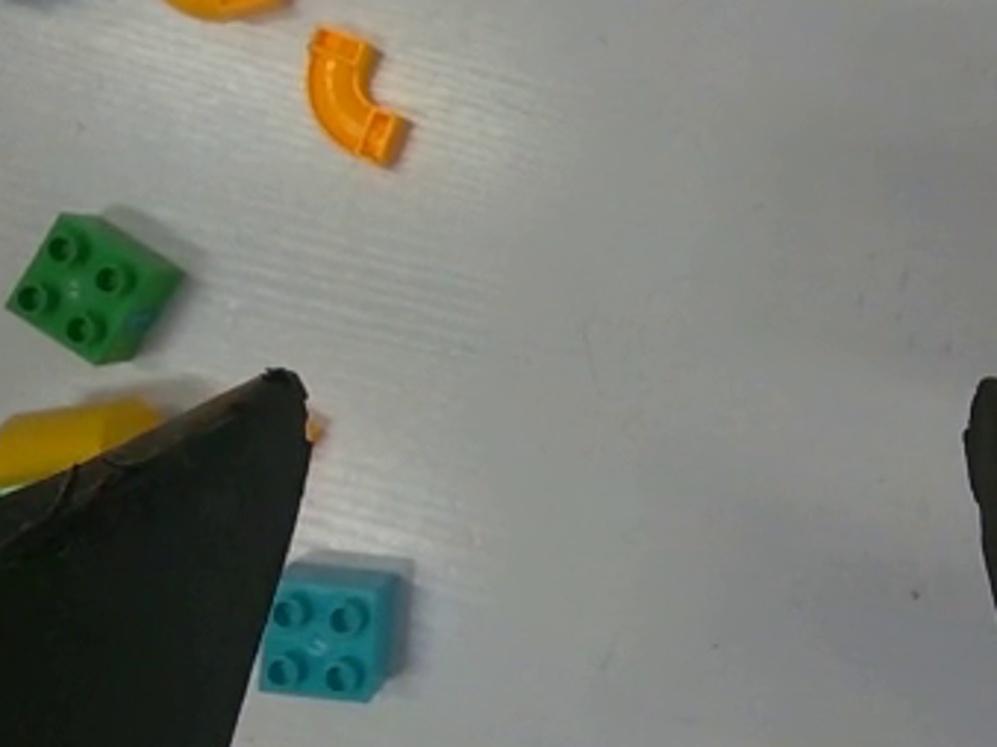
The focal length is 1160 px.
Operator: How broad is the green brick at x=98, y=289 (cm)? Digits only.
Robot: 3.5
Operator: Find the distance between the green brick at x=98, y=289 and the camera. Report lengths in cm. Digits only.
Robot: 31.4
